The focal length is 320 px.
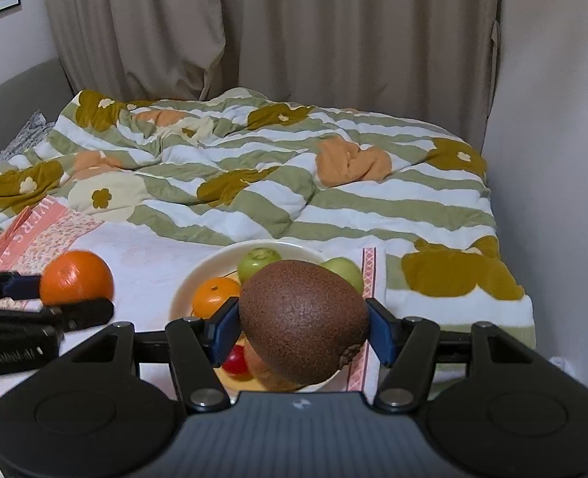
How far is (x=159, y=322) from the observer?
342 mm

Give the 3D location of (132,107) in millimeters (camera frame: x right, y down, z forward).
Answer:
(-706, -564, 1195)

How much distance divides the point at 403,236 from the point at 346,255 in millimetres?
284

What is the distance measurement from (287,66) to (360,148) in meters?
0.646

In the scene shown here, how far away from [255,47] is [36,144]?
42.41 inches

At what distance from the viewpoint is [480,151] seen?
1.146 m

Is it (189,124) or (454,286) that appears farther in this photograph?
(189,124)

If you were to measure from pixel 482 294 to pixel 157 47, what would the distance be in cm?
149.9

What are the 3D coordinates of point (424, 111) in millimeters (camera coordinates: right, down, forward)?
(578, -563, 1272)

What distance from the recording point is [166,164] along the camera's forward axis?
0.941 metres

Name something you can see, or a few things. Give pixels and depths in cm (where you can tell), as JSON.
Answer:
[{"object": "brown kiwi", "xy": [303, 327], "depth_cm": 11.0}, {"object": "bowl", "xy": [192, 284]}]

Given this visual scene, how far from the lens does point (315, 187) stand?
2.712ft

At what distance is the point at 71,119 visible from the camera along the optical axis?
101.8cm

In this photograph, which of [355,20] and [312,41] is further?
[312,41]

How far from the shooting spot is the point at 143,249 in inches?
17.18

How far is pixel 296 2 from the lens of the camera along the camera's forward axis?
105.0 cm

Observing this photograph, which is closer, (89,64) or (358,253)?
(358,253)

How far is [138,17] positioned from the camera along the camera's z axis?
1067 millimetres
